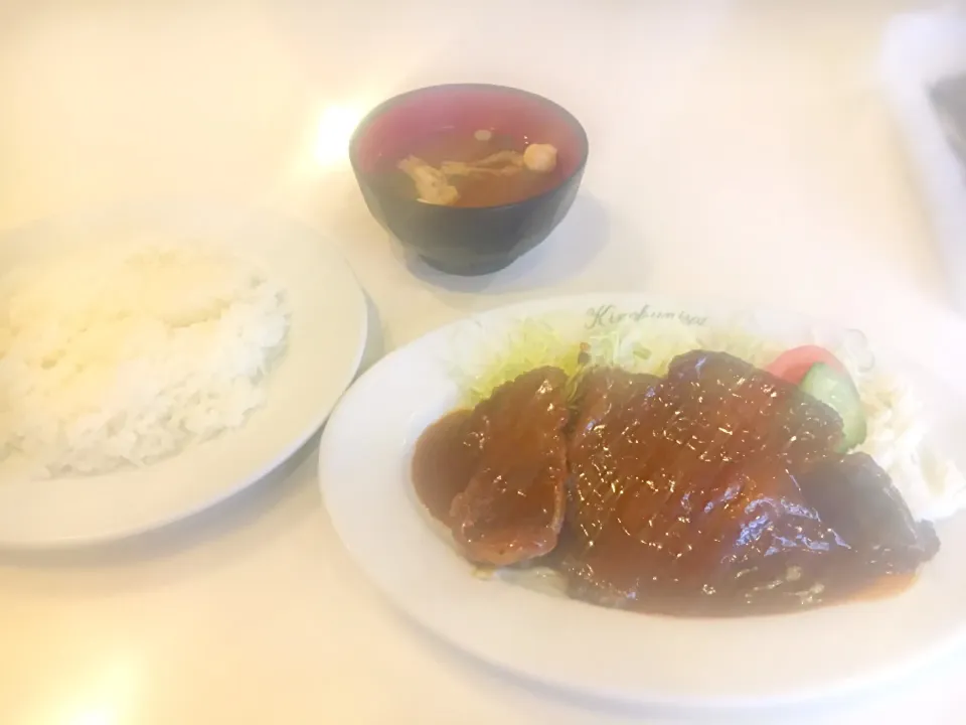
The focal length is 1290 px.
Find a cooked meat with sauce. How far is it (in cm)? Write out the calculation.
Location: (687, 491)
Edges: (422, 447), (933, 532)
Span in the image = sqrt((933 - 422)**2 + (532 - 447)**2) = 518 px
Real span ~ 20.0 cm
Distance from the camera = focal length * real span / span in the image = 1290 * 20.0 / 518 = 49.8 cm
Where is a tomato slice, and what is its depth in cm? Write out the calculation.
Location: (802, 363)
Edges: (765, 369), (837, 357)
Span in the image = sqrt((837 - 765)**2 + (369 - 357)**2) = 73 px
Real span ~ 3.1 cm
Distance from the camera = focal length * real span / span in the image = 1290 * 3.1 / 73 = 54.8 cm
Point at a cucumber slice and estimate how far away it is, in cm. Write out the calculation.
Location: (837, 400)
Edges: (814, 365), (863, 440)
Span in the image = sqrt((863 - 814)**2 + (440 - 365)**2) = 90 px
Real span ~ 3.7 cm
Distance from the camera = focal length * real span / span in the image = 1290 * 3.7 / 90 = 53.0 cm
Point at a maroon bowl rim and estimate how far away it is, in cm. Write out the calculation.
Location: (474, 85)
Edges: (353, 131), (589, 149)
Span in the image = sqrt((589 - 353)**2 + (149 - 131)**2) = 237 px
Real span ~ 11.8 cm
Distance from the camera = focal length * real span / span in the image = 1290 * 11.8 / 237 = 64.2 cm
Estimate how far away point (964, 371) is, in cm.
57.8
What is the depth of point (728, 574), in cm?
48.2
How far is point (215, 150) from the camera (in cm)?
75.5
